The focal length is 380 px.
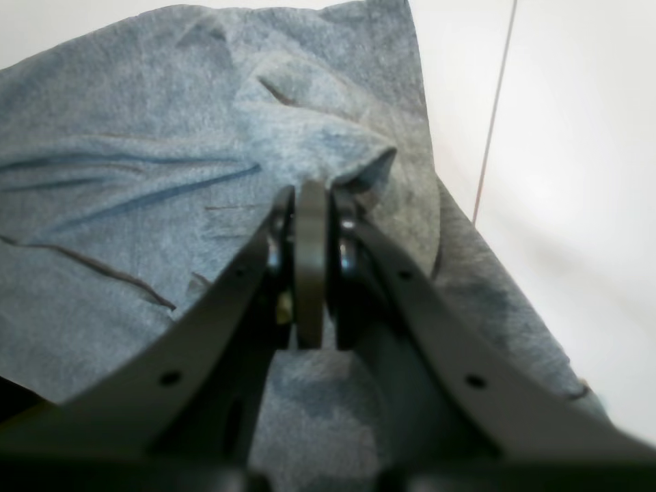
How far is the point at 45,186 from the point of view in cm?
31.6

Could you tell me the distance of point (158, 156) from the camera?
265 mm

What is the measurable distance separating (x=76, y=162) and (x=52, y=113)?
0.051 meters

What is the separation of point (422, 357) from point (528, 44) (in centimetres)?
19.2

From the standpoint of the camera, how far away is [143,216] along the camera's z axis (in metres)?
0.282

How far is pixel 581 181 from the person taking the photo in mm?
187

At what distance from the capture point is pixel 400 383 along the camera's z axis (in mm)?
74

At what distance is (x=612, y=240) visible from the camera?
18.5 centimetres

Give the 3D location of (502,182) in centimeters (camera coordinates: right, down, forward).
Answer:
(9.2, -3.4, 19.9)

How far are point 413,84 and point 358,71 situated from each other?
30 mm

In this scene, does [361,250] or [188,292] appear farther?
[188,292]

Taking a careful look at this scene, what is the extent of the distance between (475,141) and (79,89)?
0.985ft

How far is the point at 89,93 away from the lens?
0.292 metres

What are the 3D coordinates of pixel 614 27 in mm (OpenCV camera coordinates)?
(134, -102, 175)

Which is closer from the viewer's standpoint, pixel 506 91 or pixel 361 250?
pixel 361 250

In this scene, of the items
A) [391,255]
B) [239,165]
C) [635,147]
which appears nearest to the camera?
[391,255]

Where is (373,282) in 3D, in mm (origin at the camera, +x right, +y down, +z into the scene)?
(11, 8, 87)

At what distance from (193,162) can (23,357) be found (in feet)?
0.857

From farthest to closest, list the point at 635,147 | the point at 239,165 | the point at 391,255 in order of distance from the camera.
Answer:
1. the point at 239,165
2. the point at 635,147
3. the point at 391,255

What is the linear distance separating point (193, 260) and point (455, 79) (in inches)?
7.98

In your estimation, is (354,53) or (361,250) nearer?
(361,250)

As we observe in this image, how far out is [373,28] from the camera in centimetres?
19.9

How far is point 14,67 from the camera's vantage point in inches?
12.42
